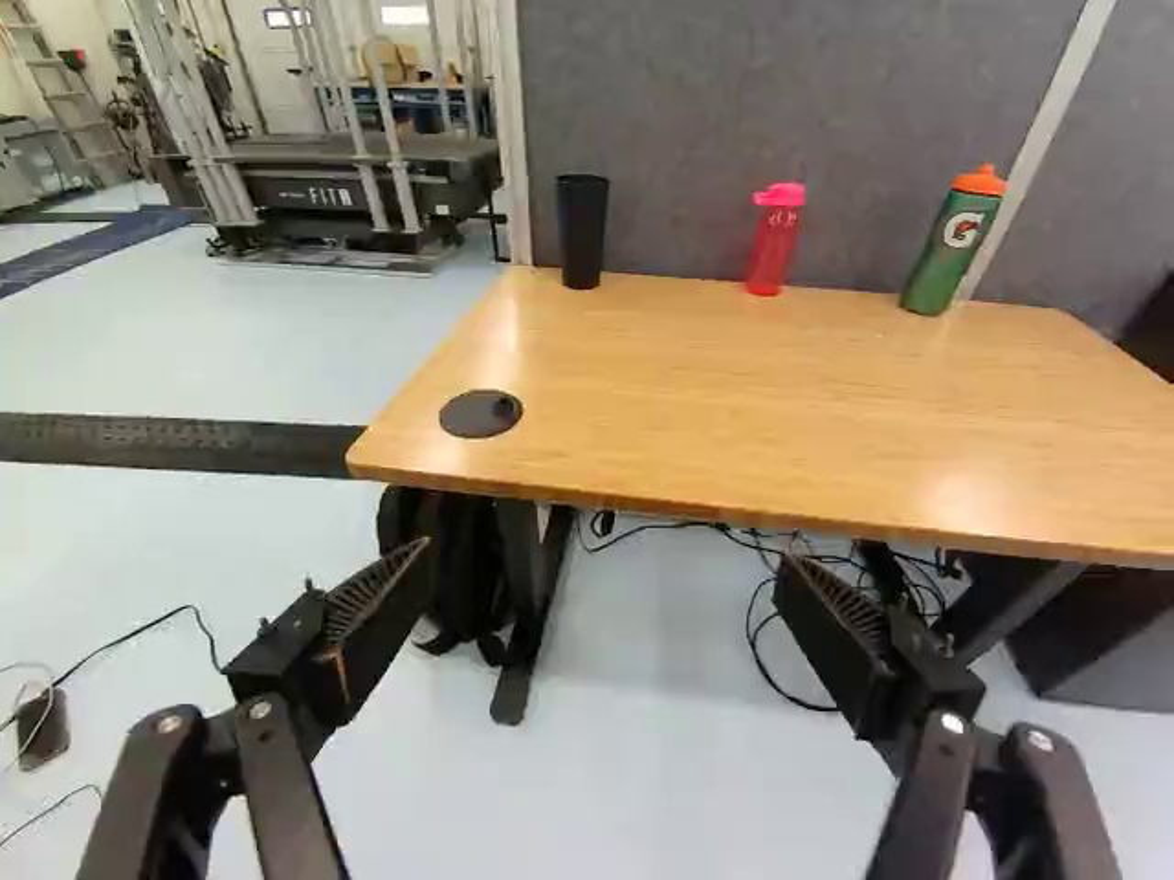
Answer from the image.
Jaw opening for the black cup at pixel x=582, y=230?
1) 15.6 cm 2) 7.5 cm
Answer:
2
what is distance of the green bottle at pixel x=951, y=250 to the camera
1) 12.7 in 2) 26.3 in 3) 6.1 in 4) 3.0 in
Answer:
2
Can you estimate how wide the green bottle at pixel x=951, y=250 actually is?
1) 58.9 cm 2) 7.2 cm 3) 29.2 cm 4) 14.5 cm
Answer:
2
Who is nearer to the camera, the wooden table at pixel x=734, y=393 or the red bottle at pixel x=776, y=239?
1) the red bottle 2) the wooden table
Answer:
2
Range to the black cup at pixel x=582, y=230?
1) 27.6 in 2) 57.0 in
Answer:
1
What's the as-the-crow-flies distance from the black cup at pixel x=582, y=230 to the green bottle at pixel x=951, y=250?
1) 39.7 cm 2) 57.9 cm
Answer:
2
